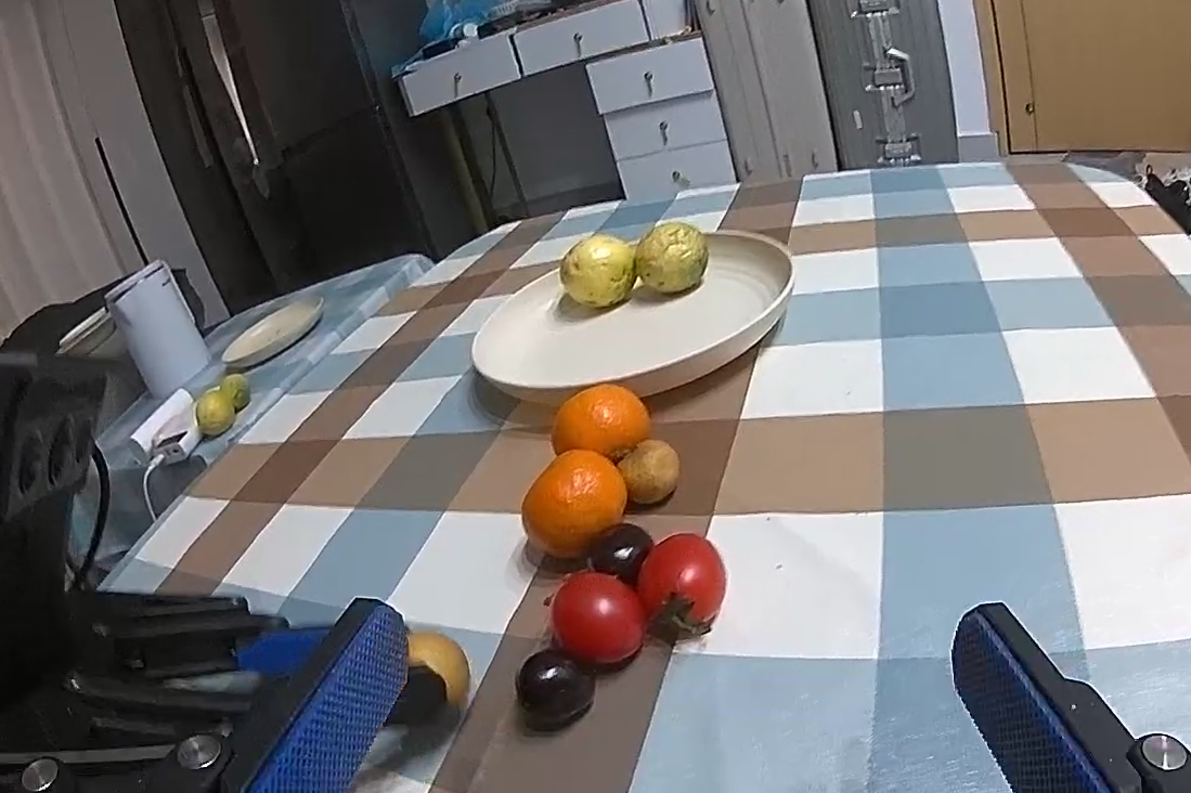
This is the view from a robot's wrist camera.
One statement says the plate @ (272, 335) is right of the image centre; another says it is left. Which should be rejected, the first or the second?
The first
Is the right half of the image free of the plate @ (272, 335)?
Yes
